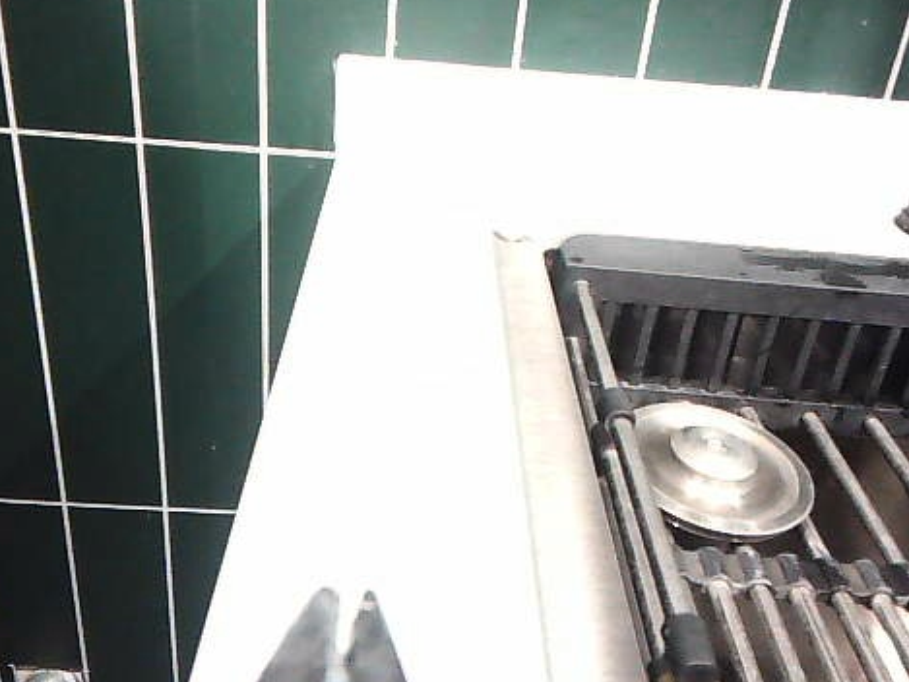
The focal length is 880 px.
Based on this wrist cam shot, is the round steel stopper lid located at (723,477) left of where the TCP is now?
No
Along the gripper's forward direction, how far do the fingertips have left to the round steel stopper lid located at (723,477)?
Around 0.221 m forward.
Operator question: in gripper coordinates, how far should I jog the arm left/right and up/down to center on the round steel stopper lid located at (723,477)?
Move the gripper 0.130 m right and 0.179 m down.
